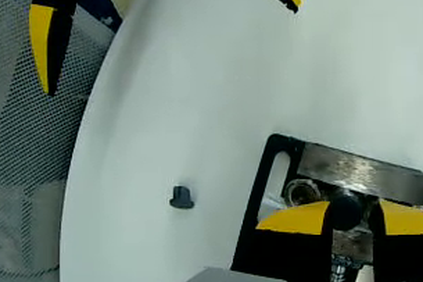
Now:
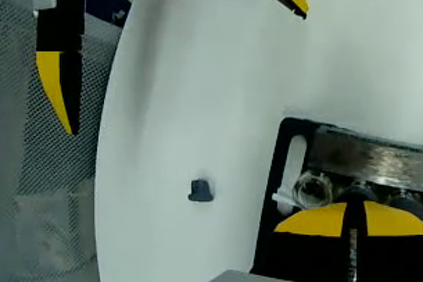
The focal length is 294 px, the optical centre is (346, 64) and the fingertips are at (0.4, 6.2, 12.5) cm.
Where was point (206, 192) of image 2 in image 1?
[187, 199]
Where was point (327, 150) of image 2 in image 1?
[315, 161]
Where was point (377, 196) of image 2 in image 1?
[360, 202]
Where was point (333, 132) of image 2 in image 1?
[319, 146]
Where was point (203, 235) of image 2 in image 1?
[180, 243]
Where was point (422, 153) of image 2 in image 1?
[399, 168]
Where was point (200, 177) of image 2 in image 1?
[182, 183]
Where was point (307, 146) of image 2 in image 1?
[290, 162]
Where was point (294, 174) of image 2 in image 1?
[276, 187]
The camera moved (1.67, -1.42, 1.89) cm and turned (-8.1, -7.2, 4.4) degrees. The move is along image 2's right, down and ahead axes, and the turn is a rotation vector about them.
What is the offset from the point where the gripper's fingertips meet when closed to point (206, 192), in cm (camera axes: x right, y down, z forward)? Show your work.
In image 1: (187, 199)
Lens distortion: too large to triangulate
Depth ≈ 18.0 cm
Right of the camera ≈ -10.0 cm
Down from the camera ≈ 9.2 cm
Offset = (right, down, depth) − fingertips = (-10.0, 9.2, 18.0) − (0.4, 6.2, 12.5) = (-10.4, 3.0, 5.5) cm
Between the fingers? no
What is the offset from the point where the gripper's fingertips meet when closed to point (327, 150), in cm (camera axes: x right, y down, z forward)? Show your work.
In image 1: (315, 161)
Lens distortion: small
Without the rotation = (315, 161) rotated by (8.1, 7.2, -4.4) degrees = (358, 117)
Parallax in y = 117 − 150 = -33 px
Pixels from centre = 117 − 64 = 53 px
Depth = (focal length × move down − pixels from centre × move ahead) ÷ parallax = (294 × (-1.42) − 53 × 1.89) ÷ (-33) = (-417.48 − 100.17) ÷ (-33) = -517.65 ÷ (-33) = 15.7 cm
Right of the camera = (x − centre x) × depth ÷ focal length = (327 − 346) × 15.7 ÷ 294 = -1.0 cm
Down from the camera = (y − centre y) × depth ÷ focal length = (150 − 64) × 15.7 ÷ 294 = 4.6 cm
Offset = (right, down, depth) − fingertips = (-1.0, 4.6, 15.7) − (0.4, 6.2, 12.5) = (-1.4, -1.6, 3.2) cm
Between the fingers? no
